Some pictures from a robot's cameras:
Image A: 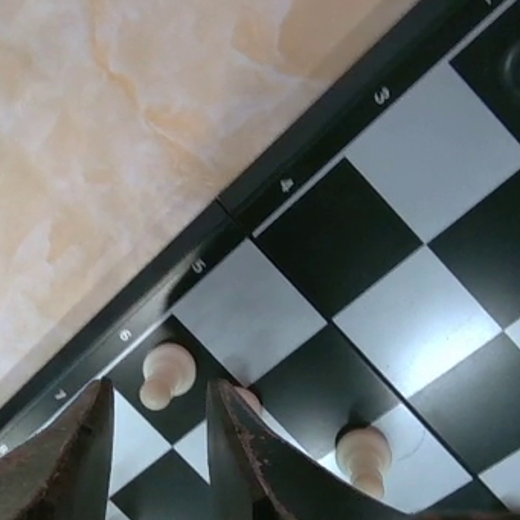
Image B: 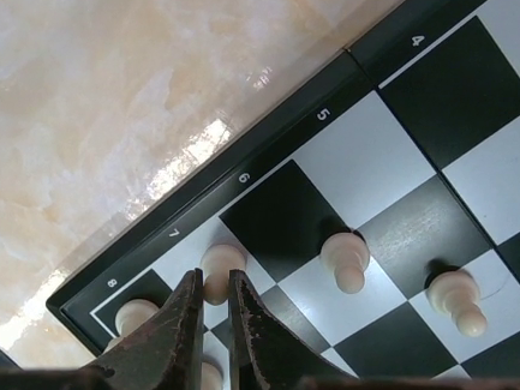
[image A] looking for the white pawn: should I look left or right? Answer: Left
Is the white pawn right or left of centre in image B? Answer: Right
